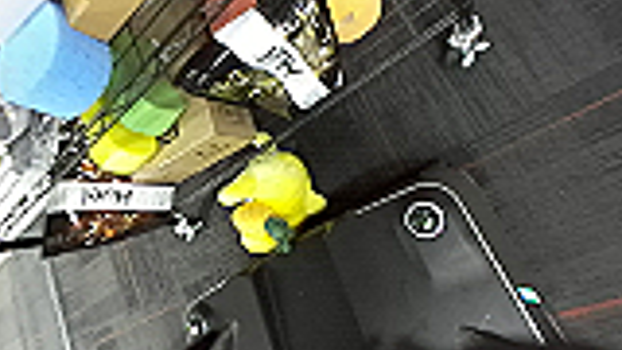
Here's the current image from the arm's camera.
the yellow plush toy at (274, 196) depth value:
76.3 centimeters
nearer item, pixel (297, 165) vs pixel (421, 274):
pixel (421, 274)
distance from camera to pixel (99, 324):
140.6 centimeters
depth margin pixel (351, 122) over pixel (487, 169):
14.3 centimeters
